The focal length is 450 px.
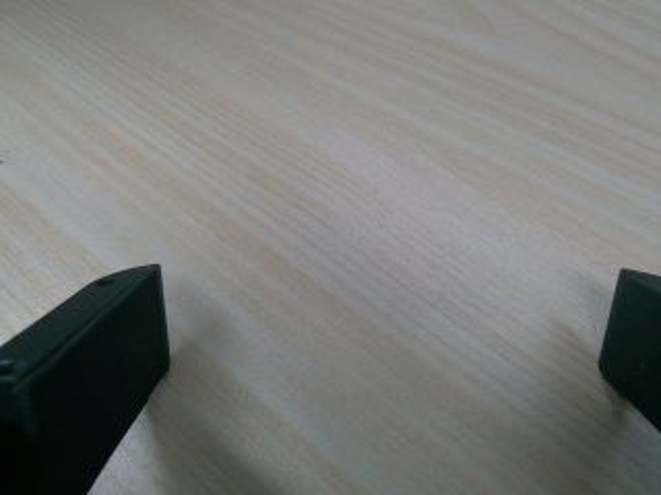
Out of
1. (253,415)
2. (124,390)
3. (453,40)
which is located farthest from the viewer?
(453,40)

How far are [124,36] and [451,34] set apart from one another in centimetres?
10.4

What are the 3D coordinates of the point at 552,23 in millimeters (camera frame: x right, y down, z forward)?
(73, -73, 145)

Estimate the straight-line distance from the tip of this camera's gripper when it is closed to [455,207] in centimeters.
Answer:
2.8

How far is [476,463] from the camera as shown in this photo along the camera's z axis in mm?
87

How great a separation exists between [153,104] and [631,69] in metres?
0.144

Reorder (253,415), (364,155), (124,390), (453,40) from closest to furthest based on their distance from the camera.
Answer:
(124,390)
(253,415)
(364,155)
(453,40)

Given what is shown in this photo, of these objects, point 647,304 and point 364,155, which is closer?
point 647,304

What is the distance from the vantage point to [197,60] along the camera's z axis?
0.452 feet

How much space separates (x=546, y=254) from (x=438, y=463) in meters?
0.055

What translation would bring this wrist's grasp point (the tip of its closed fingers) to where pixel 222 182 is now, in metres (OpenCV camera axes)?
(-0.039, -0.026, 0.005)

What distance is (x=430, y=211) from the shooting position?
0.113 metres

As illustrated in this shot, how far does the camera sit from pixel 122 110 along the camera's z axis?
12.9cm

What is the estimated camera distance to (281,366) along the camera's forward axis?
3.77 inches

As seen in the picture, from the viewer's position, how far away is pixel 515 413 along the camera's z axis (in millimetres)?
91

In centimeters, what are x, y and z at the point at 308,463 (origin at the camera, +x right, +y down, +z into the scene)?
(-0.4, 4.2, 8.7)

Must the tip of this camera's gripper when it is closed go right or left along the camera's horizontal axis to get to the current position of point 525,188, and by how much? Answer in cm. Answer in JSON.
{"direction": "right", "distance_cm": 4.0}

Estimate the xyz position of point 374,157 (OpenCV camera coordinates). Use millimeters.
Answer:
(12, -24, 120)

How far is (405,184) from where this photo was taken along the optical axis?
0.116 metres

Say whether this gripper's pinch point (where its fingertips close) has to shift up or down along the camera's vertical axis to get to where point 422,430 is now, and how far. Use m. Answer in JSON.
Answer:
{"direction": "down", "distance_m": 0.028}

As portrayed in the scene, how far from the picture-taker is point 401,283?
104mm

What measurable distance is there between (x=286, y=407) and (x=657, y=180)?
0.111 metres

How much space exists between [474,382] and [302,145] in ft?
0.242

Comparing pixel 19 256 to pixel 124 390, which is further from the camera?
pixel 19 256

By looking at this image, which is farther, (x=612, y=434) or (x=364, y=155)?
(x=364, y=155)

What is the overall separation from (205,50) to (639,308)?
13.3 cm

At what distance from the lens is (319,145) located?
0.402 ft
